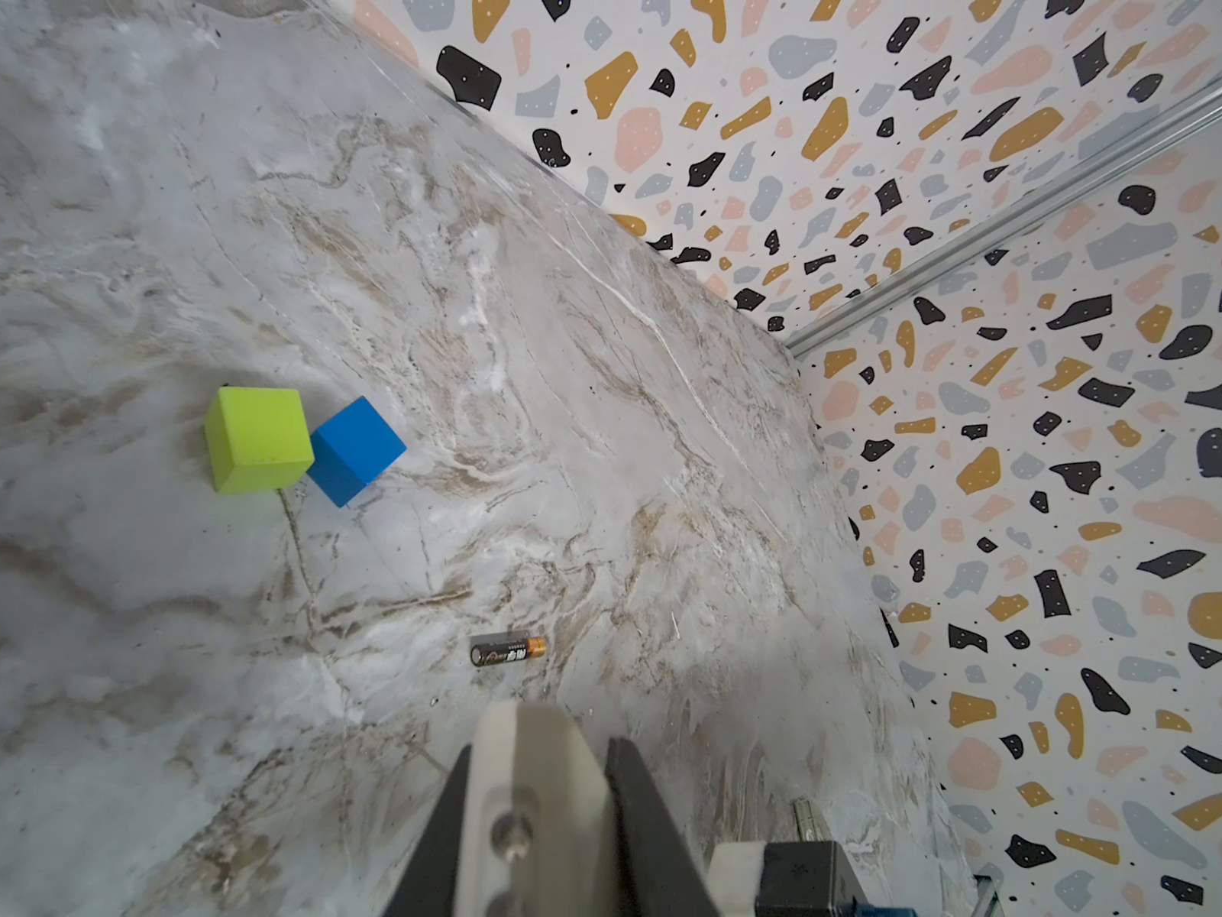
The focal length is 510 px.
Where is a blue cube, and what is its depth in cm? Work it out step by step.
Position in the image: (355, 444)
Edge pixels: (315, 481), (384, 421)
Size in the image = √((384 - 315)² + (481 - 421)²) = 91 px
Physical size ≈ 4.0 cm
Distance from the camera = focal length × physical size / size in the image = 510 × 4.0 / 91 = 22.4 cm
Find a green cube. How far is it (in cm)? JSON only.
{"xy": [258, 441], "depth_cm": 19.6}
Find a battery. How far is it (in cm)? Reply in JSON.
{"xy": [493, 651], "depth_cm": 25.8}
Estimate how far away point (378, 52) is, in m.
0.38
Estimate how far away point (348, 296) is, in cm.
28.3
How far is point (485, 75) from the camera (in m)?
0.45
